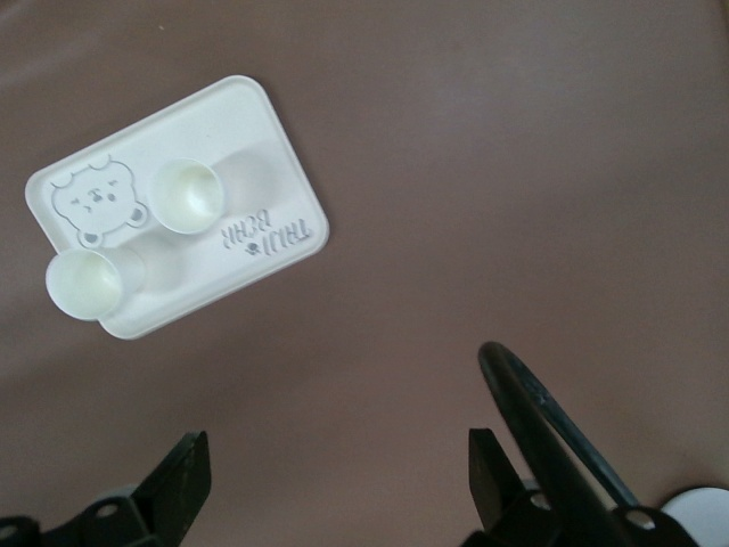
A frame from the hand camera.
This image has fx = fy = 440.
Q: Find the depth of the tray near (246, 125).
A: 506 millimetres
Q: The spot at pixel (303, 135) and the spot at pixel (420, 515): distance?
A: 529 millimetres
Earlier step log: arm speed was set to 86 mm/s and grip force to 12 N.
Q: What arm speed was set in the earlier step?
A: The arm speed was set to 86 mm/s.
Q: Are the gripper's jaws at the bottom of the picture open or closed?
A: Open
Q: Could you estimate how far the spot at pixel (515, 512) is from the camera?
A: 101 millimetres
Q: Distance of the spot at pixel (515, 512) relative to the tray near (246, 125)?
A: 495 millimetres
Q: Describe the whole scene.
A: A white rounded tray with a bear drawing and lettering lies on a plain brown surface, with two white cups on it, one near its edge. Black gripper parts reach in from the bottom, and part of a round white object shows in the lower right corner.
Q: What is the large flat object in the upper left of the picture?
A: A white tray
